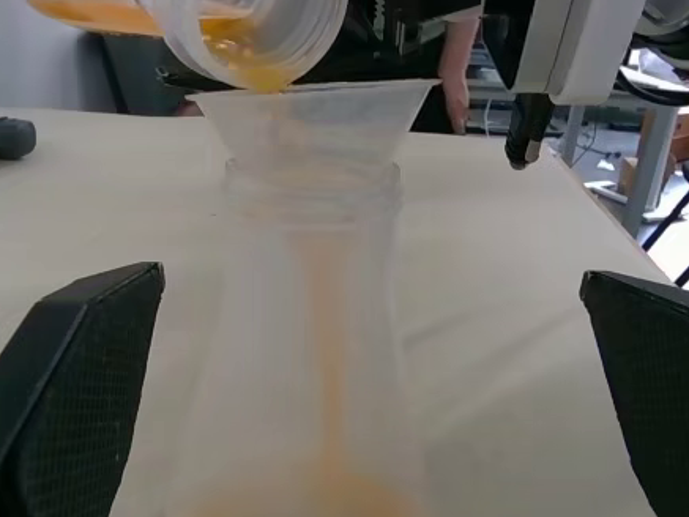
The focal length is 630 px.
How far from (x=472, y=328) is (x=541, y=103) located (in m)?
0.179

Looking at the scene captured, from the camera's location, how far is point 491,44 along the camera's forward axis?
0.185 meters

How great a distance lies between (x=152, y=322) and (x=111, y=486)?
2.7 cm

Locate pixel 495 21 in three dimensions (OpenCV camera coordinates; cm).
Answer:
(4.3, -6.8, 17.8)

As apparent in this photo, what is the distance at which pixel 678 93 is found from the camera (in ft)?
1.119

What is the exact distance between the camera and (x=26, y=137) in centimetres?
63.6

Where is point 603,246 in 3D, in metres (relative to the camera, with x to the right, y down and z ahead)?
(0.191, -0.009, 0.463)

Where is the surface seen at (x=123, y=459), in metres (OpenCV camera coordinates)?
(-0.029, 0.027, 0.081)

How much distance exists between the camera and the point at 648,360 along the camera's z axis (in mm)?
84

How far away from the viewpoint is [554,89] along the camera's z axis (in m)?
0.165

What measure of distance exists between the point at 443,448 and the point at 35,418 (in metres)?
0.208

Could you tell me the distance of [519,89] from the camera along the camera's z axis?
170 millimetres

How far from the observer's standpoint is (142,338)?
9.1 centimetres

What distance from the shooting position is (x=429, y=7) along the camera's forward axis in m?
0.177

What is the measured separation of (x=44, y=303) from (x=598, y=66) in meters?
0.141

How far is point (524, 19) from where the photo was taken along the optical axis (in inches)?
6.27
